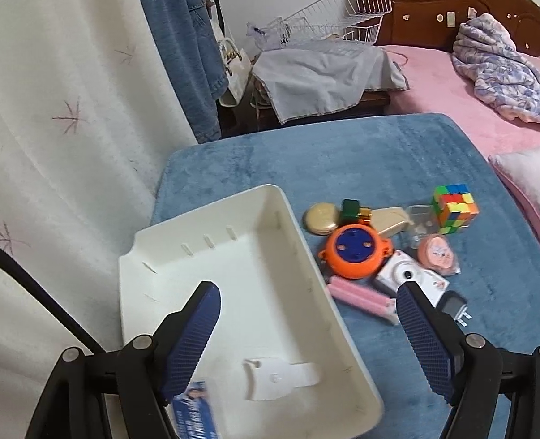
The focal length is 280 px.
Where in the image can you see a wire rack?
[341,18]

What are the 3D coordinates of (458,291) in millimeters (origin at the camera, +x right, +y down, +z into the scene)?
(254, 102, 302)

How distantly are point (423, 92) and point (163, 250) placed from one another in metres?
0.928

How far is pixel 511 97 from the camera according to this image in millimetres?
631

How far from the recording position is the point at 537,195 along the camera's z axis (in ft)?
1.317

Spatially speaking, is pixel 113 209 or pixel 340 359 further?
pixel 113 209

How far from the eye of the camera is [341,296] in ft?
1.067

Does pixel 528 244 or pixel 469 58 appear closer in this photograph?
pixel 528 244

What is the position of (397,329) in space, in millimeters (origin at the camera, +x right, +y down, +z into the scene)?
(155, 139, 297)

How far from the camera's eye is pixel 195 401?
0.863 ft

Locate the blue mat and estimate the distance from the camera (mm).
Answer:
(349,155), 483 mm

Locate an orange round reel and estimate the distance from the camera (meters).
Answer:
[353, 251], 0.337 meters

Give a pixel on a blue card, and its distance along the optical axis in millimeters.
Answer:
(195,412), 255 millimeters

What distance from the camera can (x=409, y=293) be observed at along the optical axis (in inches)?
3.71

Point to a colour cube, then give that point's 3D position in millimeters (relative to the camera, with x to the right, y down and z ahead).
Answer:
(455, 209), at (253, -13, 317)

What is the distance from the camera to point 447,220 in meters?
0.328

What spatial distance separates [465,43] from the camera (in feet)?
2.702

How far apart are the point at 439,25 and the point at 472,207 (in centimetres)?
119.1

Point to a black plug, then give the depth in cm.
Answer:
(453,305), 27.5 cm

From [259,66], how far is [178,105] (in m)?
0.477

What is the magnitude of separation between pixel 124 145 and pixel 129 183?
0.122 m

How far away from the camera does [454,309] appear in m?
0.271

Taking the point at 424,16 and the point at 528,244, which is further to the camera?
the point at 424,16
